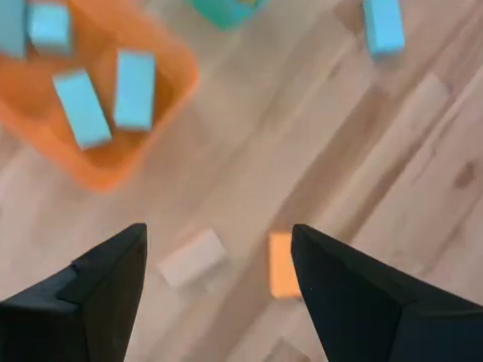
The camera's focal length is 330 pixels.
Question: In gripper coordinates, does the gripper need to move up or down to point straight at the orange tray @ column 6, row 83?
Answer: Up.

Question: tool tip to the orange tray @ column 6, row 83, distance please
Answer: Around 0.269 m.

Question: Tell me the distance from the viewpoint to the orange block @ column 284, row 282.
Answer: Around 0.316 m.

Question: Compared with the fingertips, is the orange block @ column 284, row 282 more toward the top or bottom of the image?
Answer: Bottom.

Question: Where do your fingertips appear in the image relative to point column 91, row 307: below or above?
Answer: Above.

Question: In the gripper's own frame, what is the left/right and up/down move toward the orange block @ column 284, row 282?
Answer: 0.075 m to the right and 0.142 m down.

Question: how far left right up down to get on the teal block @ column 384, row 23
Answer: 0.177 m to the right and 0.096 m up.

